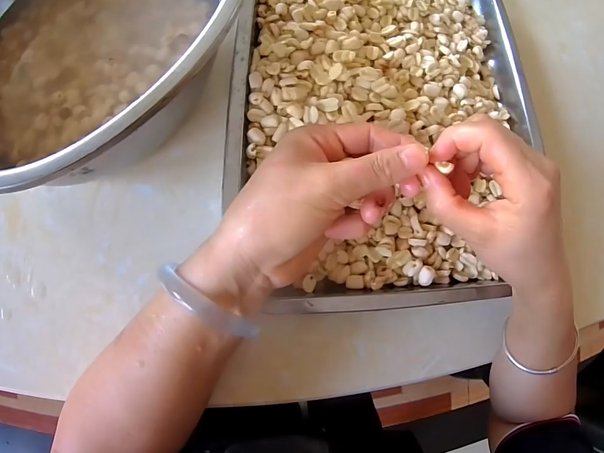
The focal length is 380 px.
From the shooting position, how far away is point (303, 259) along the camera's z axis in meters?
0.22

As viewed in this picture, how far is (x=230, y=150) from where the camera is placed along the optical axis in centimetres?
27.0

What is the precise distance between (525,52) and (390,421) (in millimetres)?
997

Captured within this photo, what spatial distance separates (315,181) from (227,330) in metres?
0.10

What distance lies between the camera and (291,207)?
7.38 inches

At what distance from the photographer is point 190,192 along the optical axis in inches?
11.74

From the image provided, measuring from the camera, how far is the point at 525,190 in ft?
0.56

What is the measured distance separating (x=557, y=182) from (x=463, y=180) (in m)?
0.06

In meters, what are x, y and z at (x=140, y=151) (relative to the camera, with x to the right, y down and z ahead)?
(-0.133, -0.059, 0.285)

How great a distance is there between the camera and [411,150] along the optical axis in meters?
0.20

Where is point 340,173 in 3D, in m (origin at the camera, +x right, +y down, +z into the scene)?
(0.019, -0.027, 0.191)

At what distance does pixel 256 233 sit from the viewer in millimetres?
191

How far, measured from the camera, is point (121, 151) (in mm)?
281

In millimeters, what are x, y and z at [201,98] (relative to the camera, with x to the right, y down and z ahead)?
(-84, -103, 291)

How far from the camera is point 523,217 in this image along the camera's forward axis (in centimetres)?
17.9

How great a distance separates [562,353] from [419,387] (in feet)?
2.75
